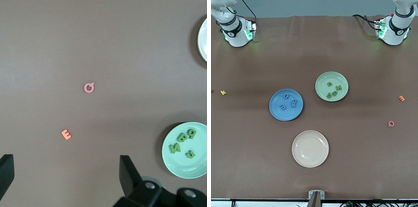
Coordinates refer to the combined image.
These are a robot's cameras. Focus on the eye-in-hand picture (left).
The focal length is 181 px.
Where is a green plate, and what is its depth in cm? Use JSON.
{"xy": [203, 164], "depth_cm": 63.3}
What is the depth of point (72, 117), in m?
0.624
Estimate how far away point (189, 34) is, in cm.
61.1
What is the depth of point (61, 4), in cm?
59.7
